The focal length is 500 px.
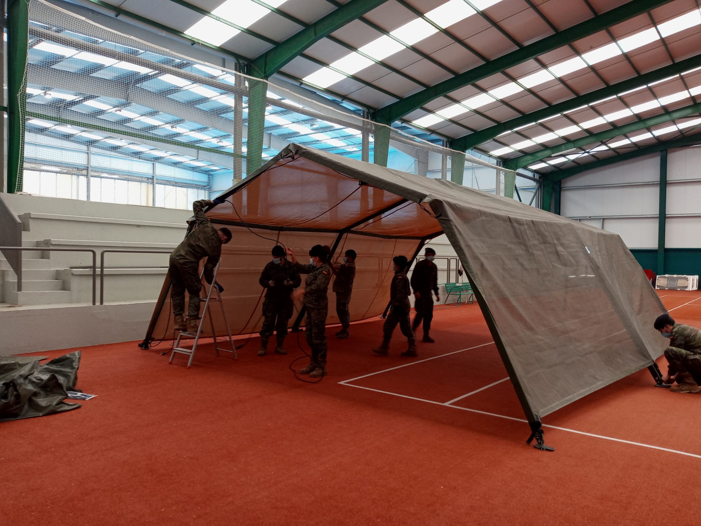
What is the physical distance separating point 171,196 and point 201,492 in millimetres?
20666

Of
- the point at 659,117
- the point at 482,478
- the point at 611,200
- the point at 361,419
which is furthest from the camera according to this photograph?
the point at 611,200

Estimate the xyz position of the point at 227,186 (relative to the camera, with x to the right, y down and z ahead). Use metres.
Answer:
(-3.57, -2.21, 14.59)

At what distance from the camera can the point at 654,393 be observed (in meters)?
6.57

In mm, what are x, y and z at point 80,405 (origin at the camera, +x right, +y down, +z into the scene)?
(-2879, 1519, 5359)

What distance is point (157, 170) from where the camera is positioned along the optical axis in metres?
18.6

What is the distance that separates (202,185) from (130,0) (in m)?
7.59

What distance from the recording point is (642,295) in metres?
8.89

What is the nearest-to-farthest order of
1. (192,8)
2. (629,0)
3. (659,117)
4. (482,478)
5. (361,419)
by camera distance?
(482,478)
(361,419)
(192,8)
(629,0)
(659,117)

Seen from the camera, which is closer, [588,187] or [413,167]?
[413,167]

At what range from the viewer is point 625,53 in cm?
1877

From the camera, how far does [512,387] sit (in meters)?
6.71

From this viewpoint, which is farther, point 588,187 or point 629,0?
point 588,187

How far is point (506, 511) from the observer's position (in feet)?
10.8

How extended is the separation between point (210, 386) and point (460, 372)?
3.62m

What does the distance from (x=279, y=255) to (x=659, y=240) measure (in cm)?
3122

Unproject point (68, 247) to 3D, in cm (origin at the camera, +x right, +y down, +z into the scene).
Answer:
(-544, -29, 972)

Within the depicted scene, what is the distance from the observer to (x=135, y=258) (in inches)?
442

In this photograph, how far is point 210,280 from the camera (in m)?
7.88

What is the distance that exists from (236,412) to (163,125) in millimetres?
8338

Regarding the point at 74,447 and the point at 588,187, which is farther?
the point at 588,187

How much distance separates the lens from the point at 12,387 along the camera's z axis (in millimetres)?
5062

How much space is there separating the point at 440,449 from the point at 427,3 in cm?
1294
